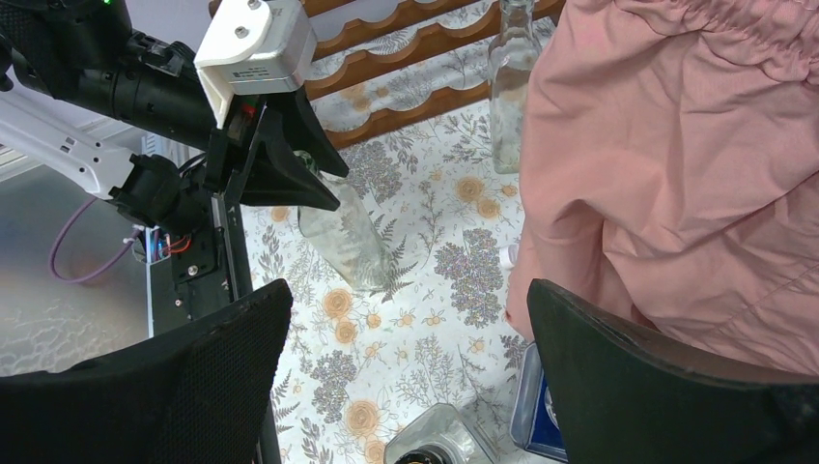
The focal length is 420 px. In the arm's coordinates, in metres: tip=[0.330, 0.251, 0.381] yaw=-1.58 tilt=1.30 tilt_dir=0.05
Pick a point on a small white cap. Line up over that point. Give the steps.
Small white cap: pixel (504, 250)
Where the gripper would land: (475, 381)
Offset right in the picture ≈ 0.046 m
Offset up in the picture ≈ 0.148 m
Picture right, in the arm's axes = (cos(yaw), sin(yaw)) = (cos(-1.58), sin(-1.58)) = (-0.009, -1.000)
Picture up, in the arm's axes = (-sin(yaw), cos(yaw)) = (1.000, -0.009)
Move = offset right × picture right + offset up × picture up = 0.046 × (-0.009, -1.000) + 0.148 × (1.000, -0.009) = (0.148, -0.047) m
Target = tip + move = (0.330, 0.251) + (0.148, -0.047) = (0.478, 0.204) m
Distance to move = √(0.148² + (-0.047)²) = 0.155 m
Lined up to begin with (within 0.02 m)? 0.155 ≥ 0.02, so no
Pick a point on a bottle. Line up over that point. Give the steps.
Bottle: pixel (516, 47)
Where the gripper would land: (475, 381)
Offset right in the picture ≈ 0.068 m
Offset up in the picture ≈ 0.288 m
Picture right, in the arm's axes = (cos(yaw), sin(yaw)) = (cos(-1.58), sin(-1.58)) = (-0.009, -1.000)
Picture up, in the arm's axes = (-sin(yaw), cos(yaw)) = (1.000, -0.009)
Move = offset right × picture right + offset up × picture up = 0.068 × (-0.009, -1.000) + 0.288 × (1.000, -0.009) = (0.287, -0.071) m
Target = tip + move = (0.330, 0.251) + (0.287, -0.071) = (0.617, 0.180) m
Distance to move = √(0.287² + (-0.071)²) = 0.296 m
Lined up to begin with (within 0.02 m)? 0.296 ≥ 0.02, so no
